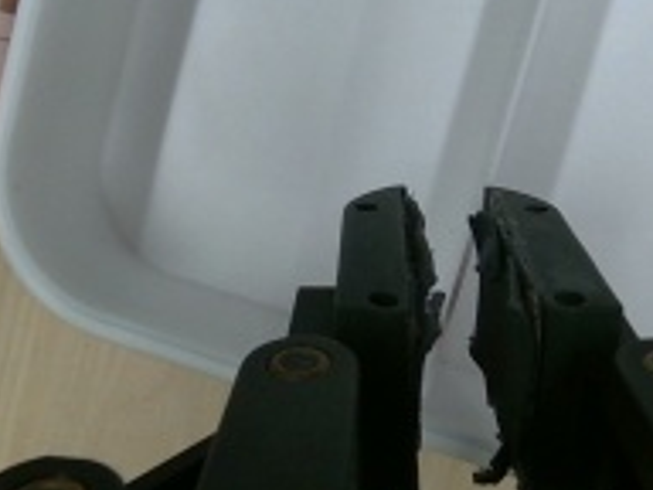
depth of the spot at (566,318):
7 centimetres
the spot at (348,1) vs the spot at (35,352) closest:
the spot at (348,1)
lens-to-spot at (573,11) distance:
12 centimetres
